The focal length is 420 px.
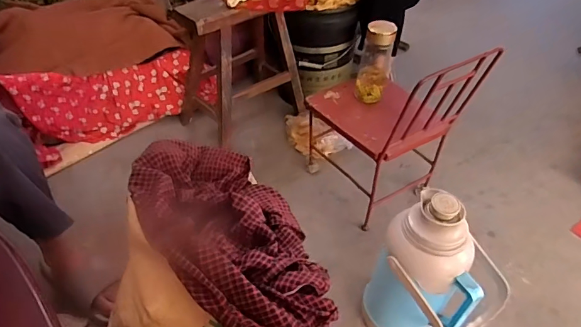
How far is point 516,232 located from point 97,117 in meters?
1.278

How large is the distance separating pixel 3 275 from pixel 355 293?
0.732 m

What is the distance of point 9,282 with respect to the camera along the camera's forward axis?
1.687 ft

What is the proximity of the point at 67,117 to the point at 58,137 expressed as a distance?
0.068m

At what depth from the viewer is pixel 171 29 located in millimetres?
1512

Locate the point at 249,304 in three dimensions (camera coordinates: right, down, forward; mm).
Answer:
(-56, 190, 556)

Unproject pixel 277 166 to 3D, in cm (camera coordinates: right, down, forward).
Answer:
(-4.3, 1.2, 132.5)

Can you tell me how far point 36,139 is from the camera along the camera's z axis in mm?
1217

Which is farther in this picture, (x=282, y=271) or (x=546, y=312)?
(x=546, y=312)

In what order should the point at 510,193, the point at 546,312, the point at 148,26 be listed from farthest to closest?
the point at 148,26 > the point at 510,193 > the point at 546,312

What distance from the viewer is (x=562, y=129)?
1488mm

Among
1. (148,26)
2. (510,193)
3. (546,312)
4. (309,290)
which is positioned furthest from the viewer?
(148,26)

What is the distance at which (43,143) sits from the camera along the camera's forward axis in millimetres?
1234

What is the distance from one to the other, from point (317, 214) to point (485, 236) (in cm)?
46.1

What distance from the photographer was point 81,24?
1376mm

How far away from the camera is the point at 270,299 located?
1.891 ft

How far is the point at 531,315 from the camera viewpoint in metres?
0.960

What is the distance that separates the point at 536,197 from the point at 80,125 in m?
1.376

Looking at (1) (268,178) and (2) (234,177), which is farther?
(1) (268,178)

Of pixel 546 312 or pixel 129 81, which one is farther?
pixel 129 81

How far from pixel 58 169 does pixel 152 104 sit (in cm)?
36.1

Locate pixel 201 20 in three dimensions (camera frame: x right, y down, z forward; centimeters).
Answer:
(-22.9, -36.4, 107.6)

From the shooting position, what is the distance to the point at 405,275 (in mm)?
722
